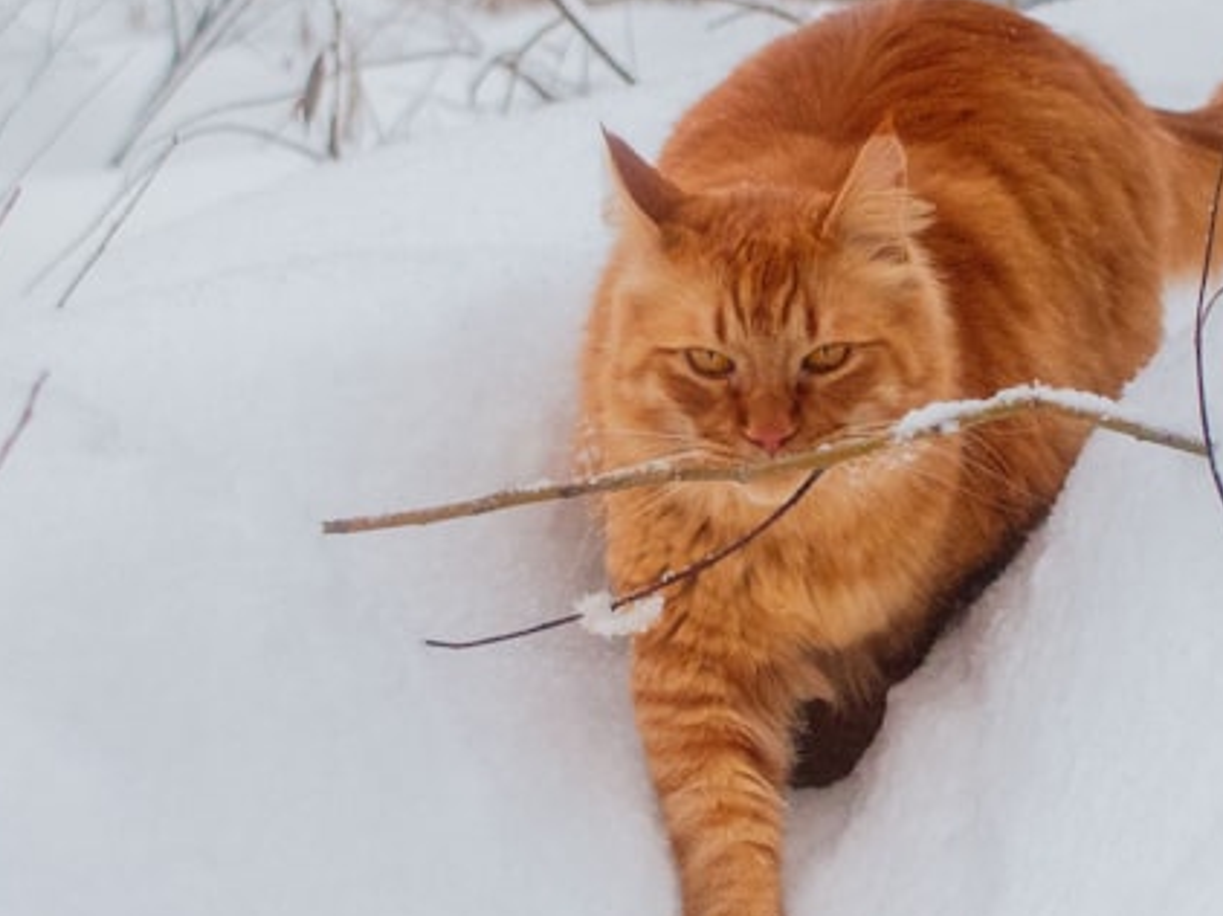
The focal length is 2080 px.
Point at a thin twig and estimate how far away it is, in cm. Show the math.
Pixel: (781, 465)
Opposite edges: (320, 526), (1189, 439)
Apparent span = sqrt((1189 - 320)**2 + (526 - 439)**2) = 873 px
True span ~ 24.1 cm
Depth = focal length * true span / apparent span = 2080 * 24.1 / 873 = 57.4 cm
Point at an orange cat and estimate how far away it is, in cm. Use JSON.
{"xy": [885, 317], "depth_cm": 77.7}
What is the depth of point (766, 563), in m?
0.737
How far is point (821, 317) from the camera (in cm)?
76.0
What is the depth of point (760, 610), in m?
0.735
